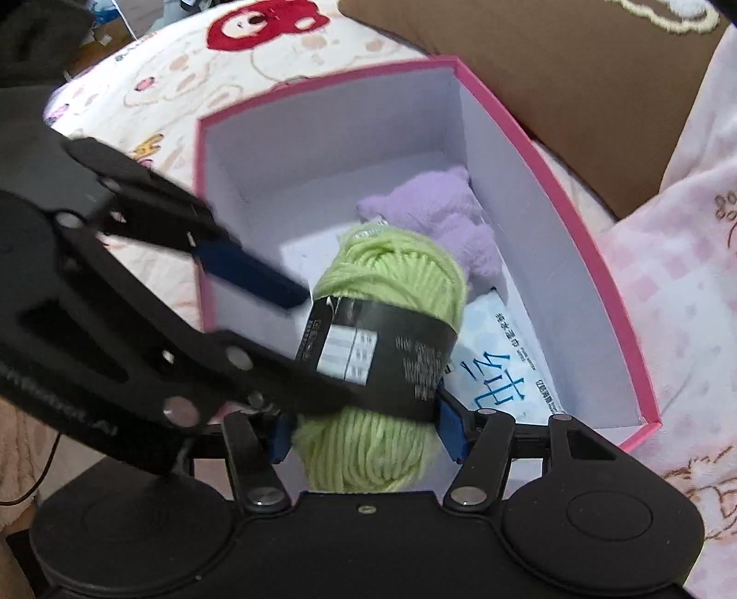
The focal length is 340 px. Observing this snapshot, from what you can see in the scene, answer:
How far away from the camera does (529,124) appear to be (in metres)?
0.24

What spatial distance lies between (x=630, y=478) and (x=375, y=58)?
16.73 inches

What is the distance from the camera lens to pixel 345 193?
0.24 m

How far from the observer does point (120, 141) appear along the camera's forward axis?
298mm

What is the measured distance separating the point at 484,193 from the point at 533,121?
0.342ft

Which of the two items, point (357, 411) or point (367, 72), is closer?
point (357, 411)

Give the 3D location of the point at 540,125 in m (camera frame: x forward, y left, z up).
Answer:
(0.230, -0.147, 0.164)

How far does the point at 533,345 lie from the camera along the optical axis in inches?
8.04

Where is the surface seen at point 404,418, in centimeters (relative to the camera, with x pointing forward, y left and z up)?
(10.1, -1.2, -3.0)

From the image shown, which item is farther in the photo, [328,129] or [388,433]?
[328,129]

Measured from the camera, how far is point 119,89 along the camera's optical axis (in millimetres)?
336

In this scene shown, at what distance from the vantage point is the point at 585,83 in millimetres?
169

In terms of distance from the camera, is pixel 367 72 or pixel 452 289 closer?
pixel 452 289

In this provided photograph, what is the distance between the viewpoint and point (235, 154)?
8.04 inches

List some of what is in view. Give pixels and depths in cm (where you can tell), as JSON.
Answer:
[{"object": "purple plush toy", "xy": [433, 207], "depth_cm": 20.9}, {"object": "brown pillow", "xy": [575, 69], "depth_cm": 16.9}, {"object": "bear-print sheet", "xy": [230, 32]}, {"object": "box", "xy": [575, 240], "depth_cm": 14.2}, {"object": "yarn ball", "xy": [387, 276]}]

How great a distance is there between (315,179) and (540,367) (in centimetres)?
20.8

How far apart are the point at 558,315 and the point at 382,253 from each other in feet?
0.38

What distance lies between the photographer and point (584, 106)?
18.0 cm
